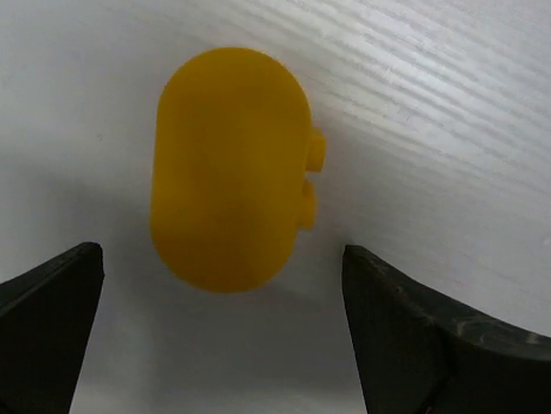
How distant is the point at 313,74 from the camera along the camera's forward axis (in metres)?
0.141

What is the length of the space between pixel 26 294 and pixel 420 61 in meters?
0.121

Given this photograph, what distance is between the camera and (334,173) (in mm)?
148

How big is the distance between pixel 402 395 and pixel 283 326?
0.229ft

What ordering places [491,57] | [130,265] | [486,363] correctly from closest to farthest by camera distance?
[486,363] < [491,57] < [130,265]

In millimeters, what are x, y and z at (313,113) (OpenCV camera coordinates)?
(11, -29, 144)

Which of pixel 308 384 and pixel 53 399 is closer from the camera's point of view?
pixel 53 399

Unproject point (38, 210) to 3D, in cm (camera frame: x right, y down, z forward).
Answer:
(-8.2, 0.1, 15.5)

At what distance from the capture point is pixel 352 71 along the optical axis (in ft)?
0.460

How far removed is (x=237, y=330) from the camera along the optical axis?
0.535ft

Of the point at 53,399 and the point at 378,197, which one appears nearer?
the point at 53,399

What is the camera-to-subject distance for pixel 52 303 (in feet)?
0.351

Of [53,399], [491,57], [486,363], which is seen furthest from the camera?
[491,57]

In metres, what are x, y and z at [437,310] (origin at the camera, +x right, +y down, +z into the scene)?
(0.031, 0.020, 0.093)

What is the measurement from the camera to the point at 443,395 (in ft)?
0.255

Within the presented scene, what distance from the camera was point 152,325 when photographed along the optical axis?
164mm

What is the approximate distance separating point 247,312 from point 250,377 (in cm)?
2.6

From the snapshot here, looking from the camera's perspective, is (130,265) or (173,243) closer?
(173,243)

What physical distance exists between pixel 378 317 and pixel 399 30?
82mm

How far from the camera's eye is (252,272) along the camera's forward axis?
0.401 feet

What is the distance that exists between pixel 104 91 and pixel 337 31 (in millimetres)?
74

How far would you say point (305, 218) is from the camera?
0.419 ft
